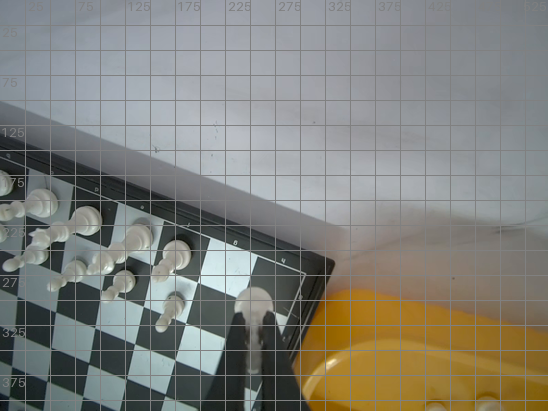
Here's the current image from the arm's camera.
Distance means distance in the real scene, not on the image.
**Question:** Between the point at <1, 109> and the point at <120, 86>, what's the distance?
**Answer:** 10.4 centimeters.

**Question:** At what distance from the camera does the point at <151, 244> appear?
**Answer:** 16.0 centimeters.

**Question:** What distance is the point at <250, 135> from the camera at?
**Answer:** 16.4 centimeters.

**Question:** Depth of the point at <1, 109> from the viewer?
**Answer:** 15.9 centimeters.

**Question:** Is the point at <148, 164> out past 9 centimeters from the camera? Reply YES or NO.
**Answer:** YES.

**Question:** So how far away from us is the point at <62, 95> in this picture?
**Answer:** 15.7 centimeters.

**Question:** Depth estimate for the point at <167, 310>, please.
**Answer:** 16.2 centimeters.

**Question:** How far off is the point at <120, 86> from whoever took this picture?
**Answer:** 15.6 centimeters.

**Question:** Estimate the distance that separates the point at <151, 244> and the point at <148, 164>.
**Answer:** 5.8 centimeters.

